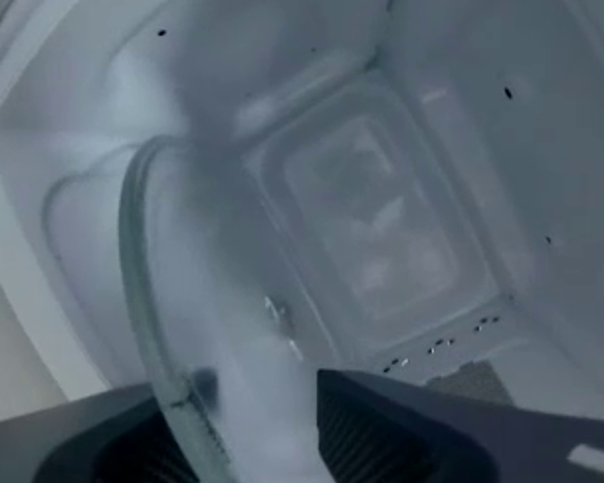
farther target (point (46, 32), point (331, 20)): Point (331, 20).
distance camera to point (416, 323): 318 mm.
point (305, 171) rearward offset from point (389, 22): 134 mm.
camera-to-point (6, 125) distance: 70 mm.
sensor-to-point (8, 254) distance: 72 mm.
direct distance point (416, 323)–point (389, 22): 288 mm.
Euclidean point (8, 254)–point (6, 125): 45 mm.
